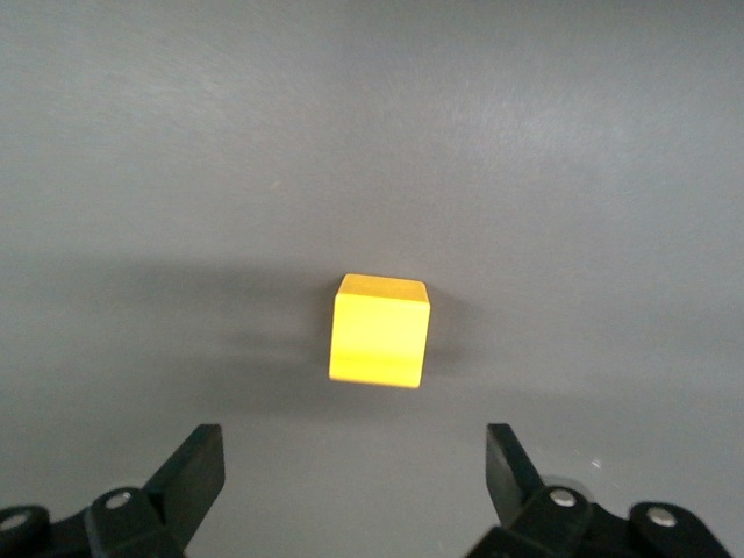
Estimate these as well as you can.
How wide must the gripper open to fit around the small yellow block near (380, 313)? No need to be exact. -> approx. 2 in
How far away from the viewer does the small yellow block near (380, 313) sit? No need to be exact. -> approx. 9 in
